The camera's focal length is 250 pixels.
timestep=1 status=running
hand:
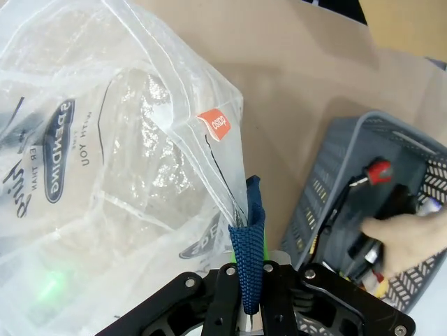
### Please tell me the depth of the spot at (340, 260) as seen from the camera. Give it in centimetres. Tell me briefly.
The spot at (340, 260) sits about 39.6 centimetres away.

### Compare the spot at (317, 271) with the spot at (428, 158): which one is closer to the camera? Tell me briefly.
The spot at (317, 271) is in front.

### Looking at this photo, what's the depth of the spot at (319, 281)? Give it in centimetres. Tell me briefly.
The camera is 8.7 centimetres from the spot at (319, 281).

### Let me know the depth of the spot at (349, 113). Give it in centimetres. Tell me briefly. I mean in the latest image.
That's 34.2 centimetres.

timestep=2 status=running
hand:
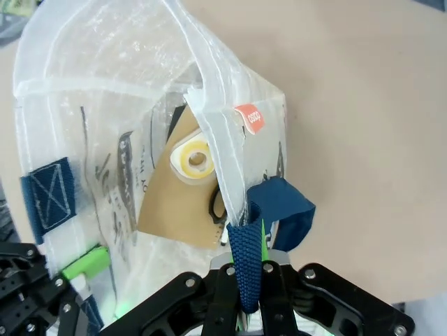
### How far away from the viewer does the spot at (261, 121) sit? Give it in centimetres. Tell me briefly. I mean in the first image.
It's 36.0 centimetres away.

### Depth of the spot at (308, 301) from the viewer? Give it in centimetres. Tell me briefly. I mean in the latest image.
I'd say 9.2 centimetres.

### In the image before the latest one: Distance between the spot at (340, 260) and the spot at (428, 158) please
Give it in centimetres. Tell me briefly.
It comes to 23.3 centimetres.

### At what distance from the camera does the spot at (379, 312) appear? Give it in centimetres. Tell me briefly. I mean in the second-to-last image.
Approximately 6.4 centimetres.

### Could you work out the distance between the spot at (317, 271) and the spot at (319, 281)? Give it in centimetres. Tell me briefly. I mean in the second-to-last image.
Approximately 0.6 centimetres.

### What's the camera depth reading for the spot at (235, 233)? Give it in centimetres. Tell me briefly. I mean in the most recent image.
Looks like 9.3 centimetres.

